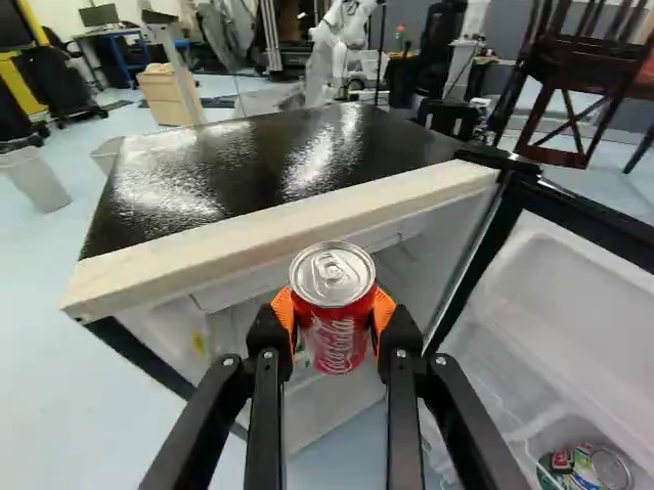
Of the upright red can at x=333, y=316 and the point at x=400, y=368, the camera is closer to the point at x=400, y=368.
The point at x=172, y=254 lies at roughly 206 millimeters from the camera.
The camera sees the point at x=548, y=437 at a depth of 298 millimeters.
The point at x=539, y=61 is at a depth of 1455 millimeters.
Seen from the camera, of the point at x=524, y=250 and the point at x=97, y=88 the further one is the point at x=97, y=88.
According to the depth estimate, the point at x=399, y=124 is 435 millimeters from the camera.
